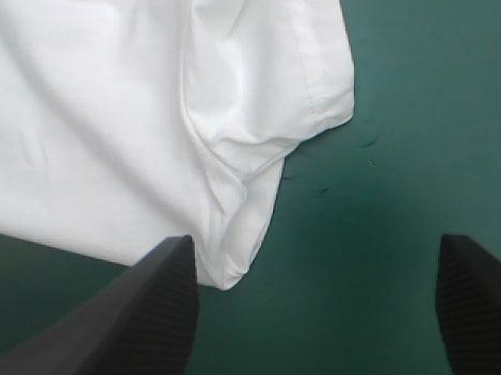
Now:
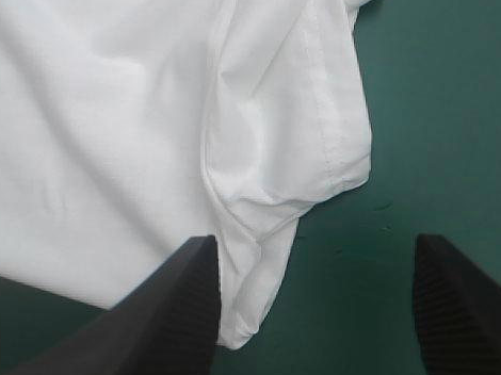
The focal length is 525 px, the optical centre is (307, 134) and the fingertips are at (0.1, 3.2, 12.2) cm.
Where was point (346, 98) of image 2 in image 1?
[327, 30]
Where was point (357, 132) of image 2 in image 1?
[339, 65]
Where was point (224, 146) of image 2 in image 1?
[203, 86]
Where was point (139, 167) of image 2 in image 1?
[117, 112]
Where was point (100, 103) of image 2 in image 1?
[74, 49]
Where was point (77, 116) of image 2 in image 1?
[51, 63]
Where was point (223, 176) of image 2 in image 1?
[204, 116]
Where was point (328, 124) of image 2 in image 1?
[309, 58]
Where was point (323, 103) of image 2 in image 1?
[303, 37]
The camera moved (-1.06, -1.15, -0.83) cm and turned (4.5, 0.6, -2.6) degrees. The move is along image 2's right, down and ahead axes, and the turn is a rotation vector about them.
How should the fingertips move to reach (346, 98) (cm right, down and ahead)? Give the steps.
In image 1: (327, 30)
Lens distortion: small
Without the rotation = (327, 30) rotated by (-4.5, -0.6, 2.6) degrees = (325, 73)
Shift in y = 73 - 98 = -25 px
Pixels from centre = 73 - 134 = -61 px
Depth = (focal length * move down - pixels from centre * move ahead) / shift = (525 * (-1.15) - (-61) * (-0.83)) / (-25) = (-603.75 - 50.63) / (-25) = -654.38 / (-25) = 26.2 cm
Right of the camera = (x - centre x) * depth / focal length = (346 - 307) * 26.2 / 525 = 1.9 cm
Down from the camera = (y - centre y) * depth / focal length = (98 - 134) * 26.2 / 525 = -1.8 cm
From the fingertips = (right, down, depth) - fingertips = (1.9, -1.8, 26.2) - (0.1, 3.2, 12.2) = (1.8, -5.0, 14.0) cm
Would closing now pinch that exact spot? no
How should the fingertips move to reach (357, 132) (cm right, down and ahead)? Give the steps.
In image 1: (339, 65)
Lens distortion: small
Without the rotation = (339, 65) rotated by (-4.5, -0.6, 2.6) degrees = (335, 108)
Shift in y = 108 - 132 = -24 px
Pixels from centre = 108 - 134 = -26 px
Depth = (focal length * move down - pixels from centre * move ahead) / shift = (525 * (-1.15) - (-26) * (-0.83)) / (-24) = (-603.75 - 21.58) / (-24) = -625.33 / (-24) = 26.1 cm
Right of the camera = (x - centre x) * depth / focal length = (357 - 307) * 26.1 / 525 = 2.5 cm
Down from the camera = (y - centre y) * depth / focal length = (132 - 134) * 26.1 / 525 = -0.1 cm
From the fingertips = (right, down, depth) - fingertips = (2.5, -0.1, 26.1) - (0.1, 3.2, 12.2) = (2.4, -3.3, 13.9) cm
Would closing now pinch that exact spot? no
